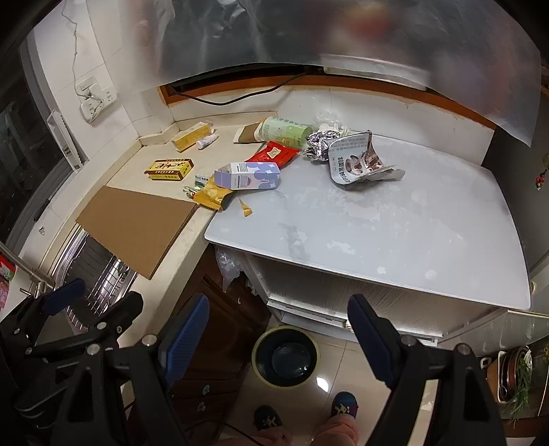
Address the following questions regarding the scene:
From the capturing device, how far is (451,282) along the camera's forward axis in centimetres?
23.6

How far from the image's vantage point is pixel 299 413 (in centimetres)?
68.0

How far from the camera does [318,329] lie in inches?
31.93

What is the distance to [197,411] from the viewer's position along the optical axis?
0.418 meters

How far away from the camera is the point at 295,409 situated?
697 mm

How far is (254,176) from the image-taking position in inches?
14.80

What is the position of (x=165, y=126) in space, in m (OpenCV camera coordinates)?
(-0.403, -0.362, 0.668)

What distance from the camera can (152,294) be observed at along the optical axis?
0.300 meters

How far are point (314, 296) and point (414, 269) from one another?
28.0cm

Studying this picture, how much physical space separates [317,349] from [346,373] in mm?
318

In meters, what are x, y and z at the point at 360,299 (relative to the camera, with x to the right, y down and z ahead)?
(0.045, 0.040, 0.103)

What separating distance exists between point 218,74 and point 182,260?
0.514 m

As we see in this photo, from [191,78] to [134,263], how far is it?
55.9 centimetres

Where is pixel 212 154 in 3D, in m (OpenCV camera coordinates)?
(-0.166, -0.186, 0.541)

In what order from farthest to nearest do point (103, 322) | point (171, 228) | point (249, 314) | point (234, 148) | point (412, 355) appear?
point (249, 314)
point (234, 148)
point (171, 228)
point (103, 322)
point (412, 355)

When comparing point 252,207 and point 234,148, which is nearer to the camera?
point 252,207

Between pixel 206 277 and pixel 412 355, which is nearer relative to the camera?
pixel 412 355

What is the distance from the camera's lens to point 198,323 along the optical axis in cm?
9.4

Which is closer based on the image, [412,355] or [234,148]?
[412,355]

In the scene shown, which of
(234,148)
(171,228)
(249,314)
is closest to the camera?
(171,228)

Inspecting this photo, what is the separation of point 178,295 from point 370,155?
45.4cm

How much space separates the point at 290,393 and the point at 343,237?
0.862 metres

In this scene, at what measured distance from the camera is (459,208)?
311 millimetres
